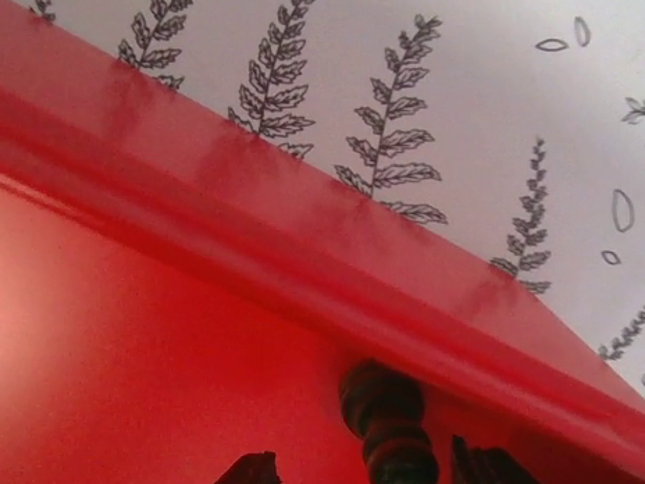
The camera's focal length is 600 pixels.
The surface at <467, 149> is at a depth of 0.102 meters.
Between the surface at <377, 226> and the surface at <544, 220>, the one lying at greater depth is the surface at <544, 220>.
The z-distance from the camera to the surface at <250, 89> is 0.097 meters.
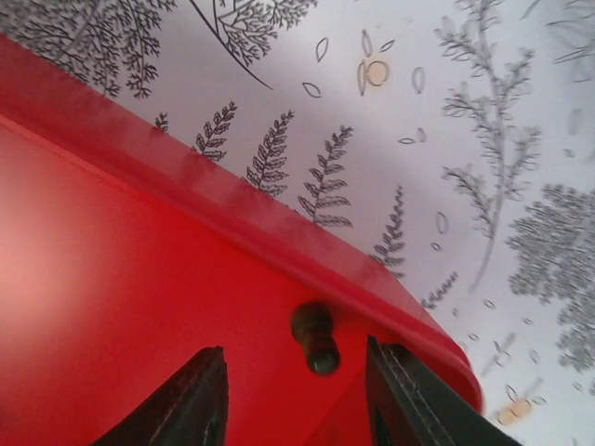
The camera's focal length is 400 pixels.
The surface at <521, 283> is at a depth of 0.160 meters.
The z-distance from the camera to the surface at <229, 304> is 0.139 meters.
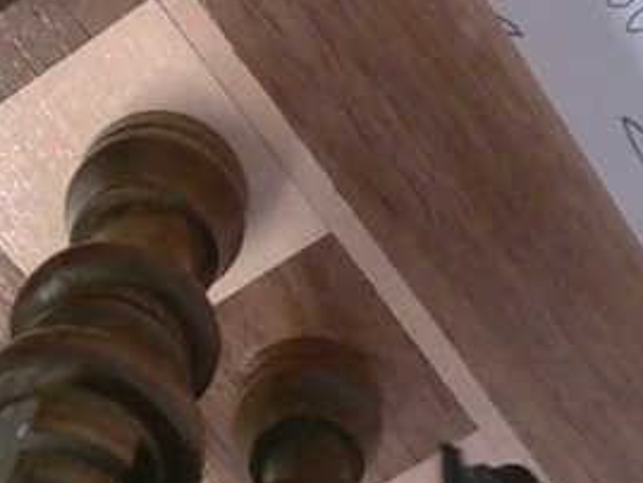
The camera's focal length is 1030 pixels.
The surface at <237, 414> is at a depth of 0.115 meters.
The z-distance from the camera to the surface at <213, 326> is 0.079 meters.
